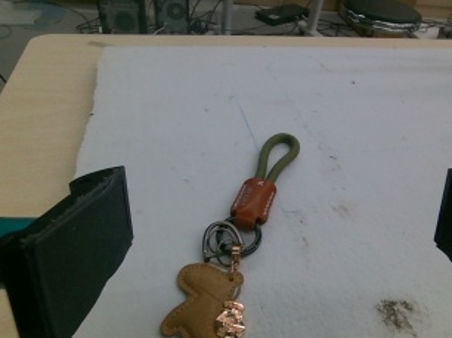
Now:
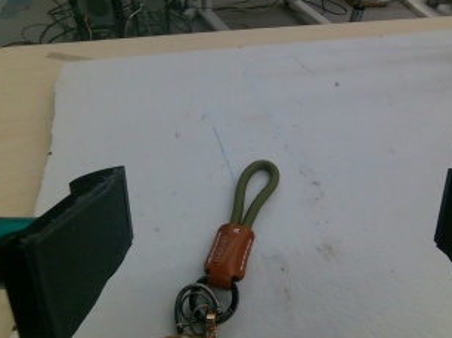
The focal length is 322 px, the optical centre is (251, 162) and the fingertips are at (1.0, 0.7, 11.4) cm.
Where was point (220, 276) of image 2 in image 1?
[245, 218]
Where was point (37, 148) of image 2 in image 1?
[78, 113]
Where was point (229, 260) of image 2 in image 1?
[254, 206]
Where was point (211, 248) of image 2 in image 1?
[237, 196]
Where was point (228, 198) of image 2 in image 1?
[252, 161]
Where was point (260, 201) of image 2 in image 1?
[282, 164]
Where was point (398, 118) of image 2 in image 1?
[410, 114]
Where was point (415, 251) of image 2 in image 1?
[425, 218]
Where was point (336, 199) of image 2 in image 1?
[351, 172]
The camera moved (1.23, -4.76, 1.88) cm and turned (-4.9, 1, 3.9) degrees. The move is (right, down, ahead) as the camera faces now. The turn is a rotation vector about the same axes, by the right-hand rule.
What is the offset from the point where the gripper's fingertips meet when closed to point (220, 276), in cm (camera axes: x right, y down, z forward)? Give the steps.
In image 1: (245, 218)
Lens distortion: small
With the camera's turn undone = (245, 218) rotated by (4.9, -1, -3.9) degrees = (242, 190)
Disparity in y = 190 - 276 = -86 px
Pixels from centre = 190 - 162 = 28 px
Depth = (focal length * move down - pixels from centre * move ahead) / disparity = (322 * (-4.76) - 28 * 1.88) / (-86) = (-1532.72 - 52.64) / (-86) = -1585.36 / (-86) = 18.4 cm
Right of the camera = (x - centre x) * depth / focal length = (220 - 251) * 18.4 / 322 = -1.8 cm
Down from the camera = (y - centre y) * depth / focal length = (276 - 162) * 18.4 / 322 = 6.5 cm
From the fingertips = (right, down, depth) - fingertips = (-1.8, 6.5, 18.4) - (1.0, 0.7, 11.4) = (-2.8, 5.8, 7.0) cm
Would closing now pinch that exact spot? no
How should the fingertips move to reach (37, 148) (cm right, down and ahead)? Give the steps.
In image 1: (78, 113)
Lens distortion: small
With the camera's turn undone = (78, 113) rotated by (4.9, -1, -3.9) degrees = (64, 96)
Disparity in y = 96 - 148 = -52 px
Pixels from centre = 96 - 162 = -66 px
Depth = (focal length * move down - pixels from centre * move ahead) / disparity = (322 * (-4.76) - (-66) * 1.88) / (-52) = (-1532.72 - (-124.08)) / (-52) = -1408.64 / (-52) = 27.1 cm
Right of the camera: about -18.2 cm
Down from the camera: about -1.2 cm
From the fingertips = (right, down, depth) - fingertips = (-18.2, -1.2, 27.1) - (1.0, 0.7, 11.4) = (-19.2, -1.9, 15.7) cm
Would closing now pinch that exact spot? no
